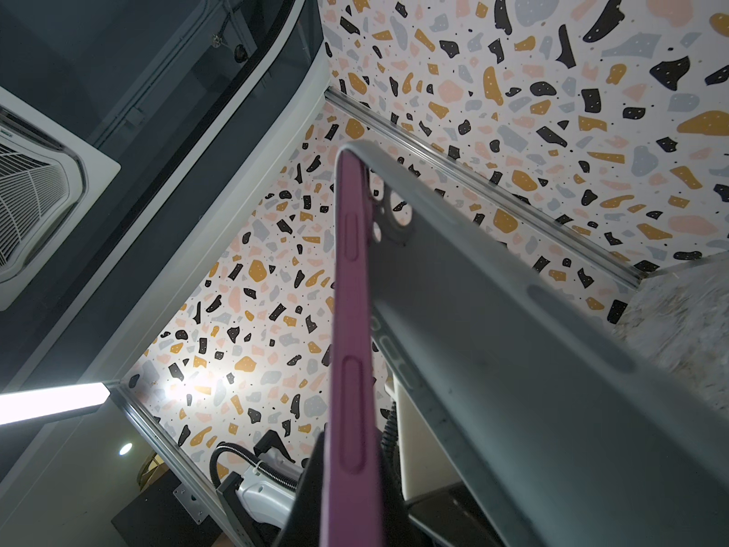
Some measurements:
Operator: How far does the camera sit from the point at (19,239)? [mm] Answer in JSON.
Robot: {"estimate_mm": 1406}
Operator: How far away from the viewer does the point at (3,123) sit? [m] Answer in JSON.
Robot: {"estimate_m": 1.155}
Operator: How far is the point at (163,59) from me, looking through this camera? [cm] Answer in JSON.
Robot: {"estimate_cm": 193.5}
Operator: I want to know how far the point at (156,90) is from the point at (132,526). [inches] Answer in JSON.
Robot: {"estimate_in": 90.3}
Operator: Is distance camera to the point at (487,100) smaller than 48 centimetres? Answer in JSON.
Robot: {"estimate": false}
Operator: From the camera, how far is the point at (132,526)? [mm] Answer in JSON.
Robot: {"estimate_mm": 750}
